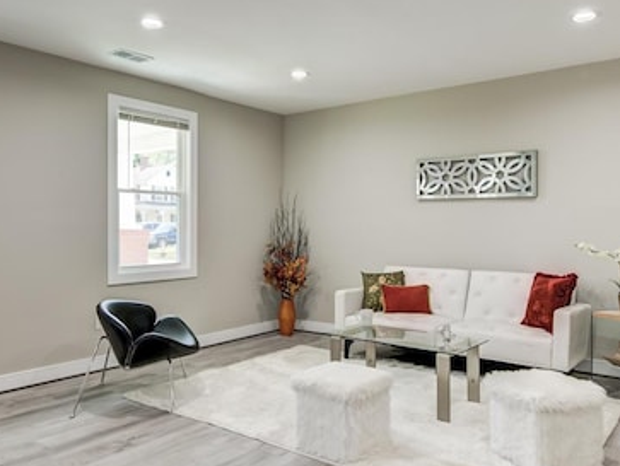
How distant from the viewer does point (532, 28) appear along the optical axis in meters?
3.91

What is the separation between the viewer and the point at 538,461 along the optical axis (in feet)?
8.82

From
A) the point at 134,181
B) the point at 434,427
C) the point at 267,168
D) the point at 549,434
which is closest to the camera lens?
the point at 549,434

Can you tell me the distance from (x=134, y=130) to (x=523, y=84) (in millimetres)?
3661

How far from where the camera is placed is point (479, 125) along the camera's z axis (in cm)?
534

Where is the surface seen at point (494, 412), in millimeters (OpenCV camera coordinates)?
(1000, 971, 2966)

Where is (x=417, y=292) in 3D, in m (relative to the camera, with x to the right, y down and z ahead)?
(1.03, 0.57, 5.23)

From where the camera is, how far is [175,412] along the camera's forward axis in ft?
12.2

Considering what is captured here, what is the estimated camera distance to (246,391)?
4.13m

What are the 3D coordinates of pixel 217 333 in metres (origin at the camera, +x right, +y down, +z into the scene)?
(-0.99, 1.08, 5.93)

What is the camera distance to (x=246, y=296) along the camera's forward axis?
20.8 feet

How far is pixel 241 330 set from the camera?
6.21m

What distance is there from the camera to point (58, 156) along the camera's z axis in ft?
15.1

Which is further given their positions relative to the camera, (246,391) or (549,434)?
(246,391)

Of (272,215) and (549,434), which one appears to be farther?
(272,215)

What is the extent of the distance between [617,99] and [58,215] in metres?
4.75

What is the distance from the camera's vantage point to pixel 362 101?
20.2 ft

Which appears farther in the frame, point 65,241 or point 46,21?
point 65,241

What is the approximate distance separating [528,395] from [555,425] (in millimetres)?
184

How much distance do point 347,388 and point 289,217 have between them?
3.99 metres

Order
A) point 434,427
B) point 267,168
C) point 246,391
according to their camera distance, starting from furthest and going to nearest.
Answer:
1. point 267,168
2. point 246,391
3. point 434,427

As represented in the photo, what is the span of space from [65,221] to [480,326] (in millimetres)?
3581

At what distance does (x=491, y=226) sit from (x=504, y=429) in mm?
2734
